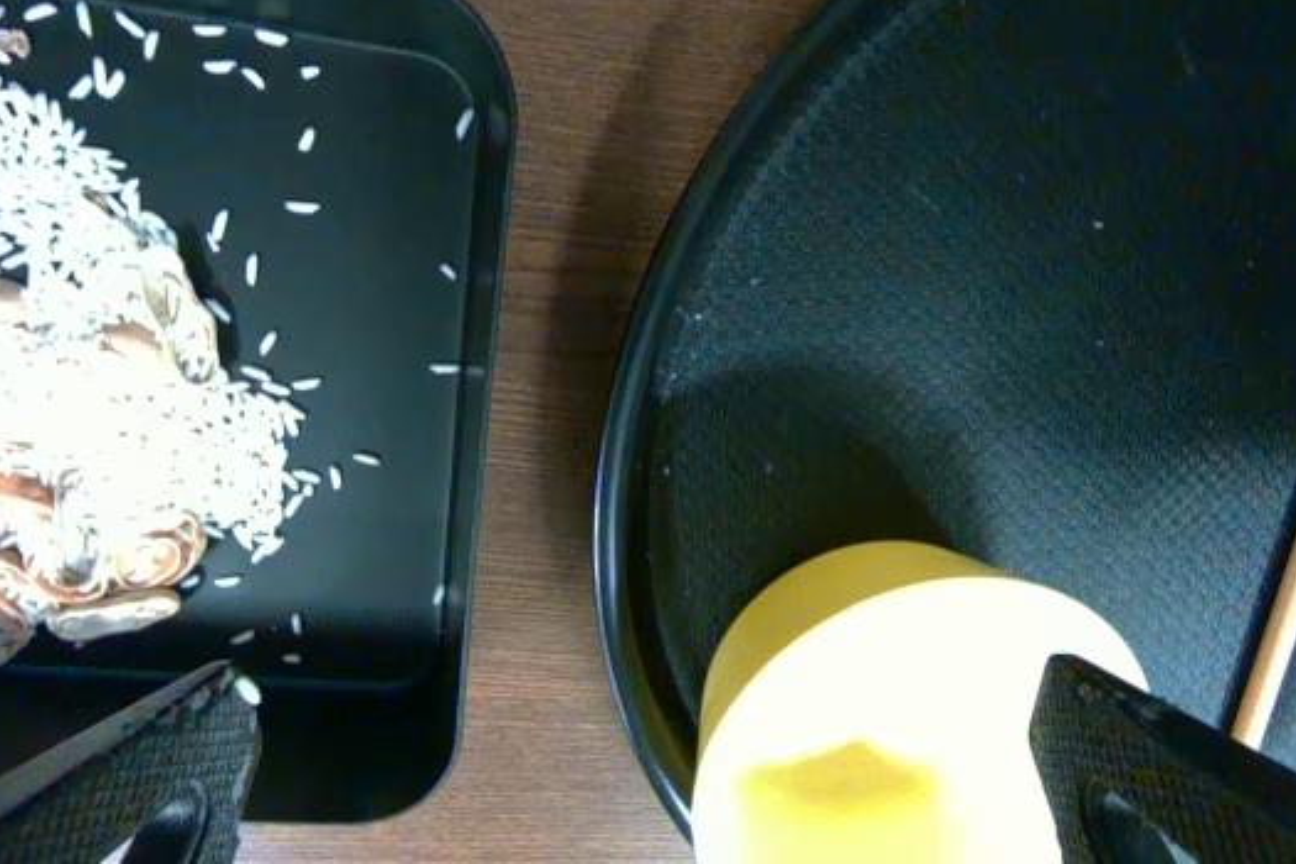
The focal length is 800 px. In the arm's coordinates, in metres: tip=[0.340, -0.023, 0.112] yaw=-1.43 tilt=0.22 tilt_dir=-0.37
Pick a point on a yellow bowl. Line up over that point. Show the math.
Yellow bowl: at (877, 670)
Going straight down, the gripper lands at: (599, 449)
Offset right in the picture ≈ 0.064 m
Offset up in the picture ≈ -0.048 m
Picture right, in the arm's axes = (cos(yaw), sin(yaw)) = (cos(-1.43), sin(-1.43)) = (0.140, -0.990)
Picture up, in the arm's axes = (-sin(yaw), cos(yaw)) = (0.990, 0.140)
Move = offset right × picture right + offset up × picture up = 0.064 × (0.140, -0.990) + (-0.048) × (0.990, 0.140) = (-0.039, -0.070) m
Goal = tip + move = (0.340, -0.023) + (-0.039, -0.070) = (0.301, -0.093) m
Length of the move = √((-0.039)² + (-0.070)²) = 0.080 m
Already lined up (within 0.02 m)? 0.080 ≥ 0.02, so no
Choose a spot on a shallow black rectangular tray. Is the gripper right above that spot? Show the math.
Shallow black rectangular tray: at (406, 174)
Going straight down, the gripper lands at: (599, 449)
Offset right in the picture ≈ -0.044 m
Offset up in the picture ≈ 0.064 m
Picture right, in the arm's axes = (cos(yaw), sin(yaw)) = (cos(-1.43), sin(-1.43)) = (0.140, -0.990)
Picture up, in the arm's axes = (-sin(yaw), cos(yaw)) = (0.990, 0.140)
Move = offset right × picture right + offset up × picture up = -0.044 × (0.140, -0.990) + 0.064 × (0.990, 0.140) = (0.057, 0.053) m
Goal = tip + move = (0.340, -0.023) + (0.057, 0.053) = (0.397, 0.030) m
Length of the move = √(0.057² + 0.053²) = 0.078 m
Lined up (within 0.02 m)? 0.078 ≥ 0.02, so no
